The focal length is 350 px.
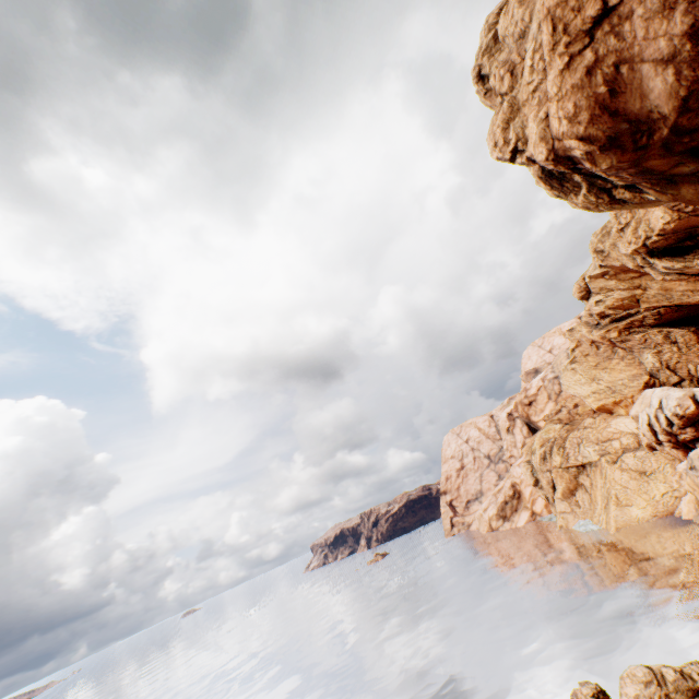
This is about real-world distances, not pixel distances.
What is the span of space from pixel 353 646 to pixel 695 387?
5837cm

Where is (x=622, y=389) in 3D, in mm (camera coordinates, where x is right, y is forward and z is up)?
(42858, 54969, -6270)

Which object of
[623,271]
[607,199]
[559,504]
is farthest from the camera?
[559,504]

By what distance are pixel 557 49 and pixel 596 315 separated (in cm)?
4819

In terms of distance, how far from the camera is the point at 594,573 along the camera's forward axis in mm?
37312

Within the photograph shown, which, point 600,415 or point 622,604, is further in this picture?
point 600,415

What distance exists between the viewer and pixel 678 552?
33.9 meters

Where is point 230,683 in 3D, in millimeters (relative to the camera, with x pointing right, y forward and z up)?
(-19168, 56531, -53970)

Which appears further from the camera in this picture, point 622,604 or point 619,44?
point 622,604

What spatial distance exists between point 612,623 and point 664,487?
27299mm

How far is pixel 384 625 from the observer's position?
50.7 meters

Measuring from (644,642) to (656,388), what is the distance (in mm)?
35926

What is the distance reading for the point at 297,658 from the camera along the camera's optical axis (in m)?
53.9

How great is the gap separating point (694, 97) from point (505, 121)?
8.86 m

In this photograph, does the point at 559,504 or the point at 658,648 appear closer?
the point at 658,648

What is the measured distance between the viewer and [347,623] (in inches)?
2371

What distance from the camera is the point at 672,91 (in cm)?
1137

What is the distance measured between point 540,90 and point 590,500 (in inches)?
2419

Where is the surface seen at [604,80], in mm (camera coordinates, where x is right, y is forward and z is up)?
(9190, 12594, 9701)

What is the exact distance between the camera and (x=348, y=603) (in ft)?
242

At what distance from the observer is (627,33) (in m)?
11.7

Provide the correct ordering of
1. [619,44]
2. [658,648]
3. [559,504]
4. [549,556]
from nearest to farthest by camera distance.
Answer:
[619,44] → [658,648] → [549,556] → [559,504]

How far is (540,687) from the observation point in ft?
79.7
